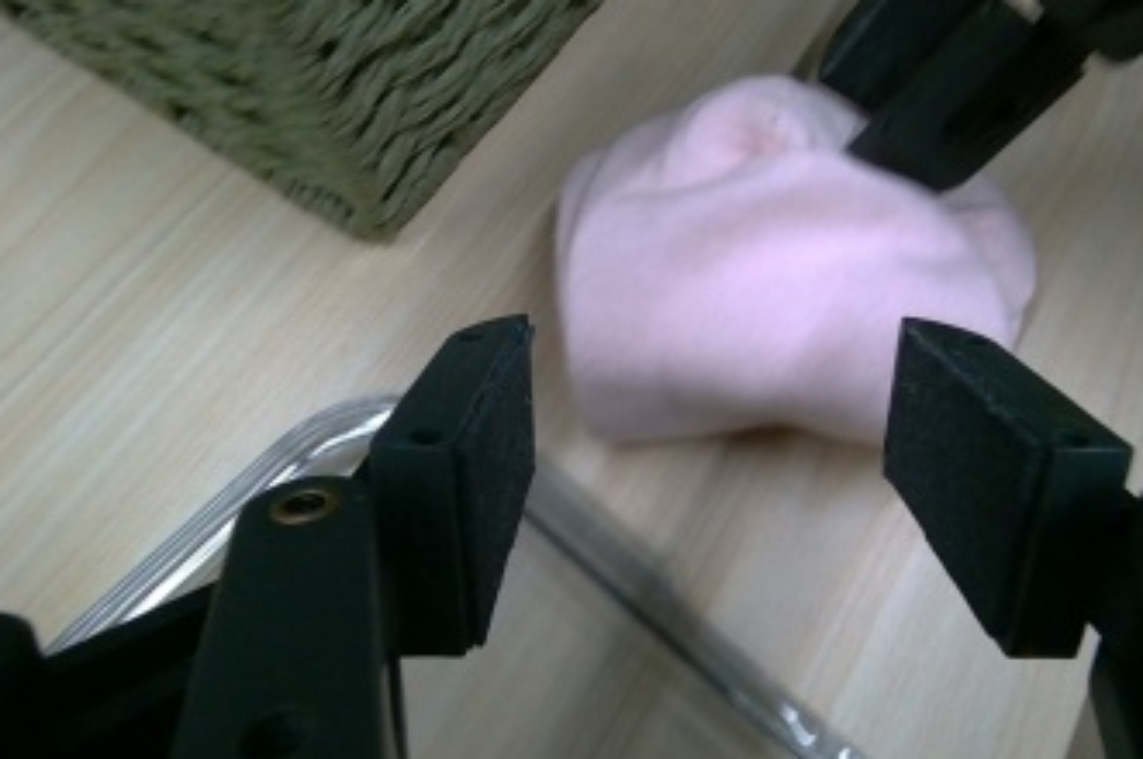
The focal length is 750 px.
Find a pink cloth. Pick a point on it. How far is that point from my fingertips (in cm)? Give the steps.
Where the fingertips would meet: at (730, 419), depth: about 11.2 cm
Pink cloth: at (775, 274), depth: about 13.4 cm
Forward = object depth - fingertip depth = 13.4 - 11.2 = 2.2 cm
Right of the fingertips: about 1.0 cm
Down from the fingertips: about -2.5 cm
Distance = sqrt(forward^2 + right^2 + down^2) = sqrt(2.2^2 + 1.0^2 + (-2.5)^2) = 3.5 cm
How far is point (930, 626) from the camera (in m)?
0.150
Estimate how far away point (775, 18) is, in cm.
21.2
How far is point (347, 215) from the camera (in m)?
0.170
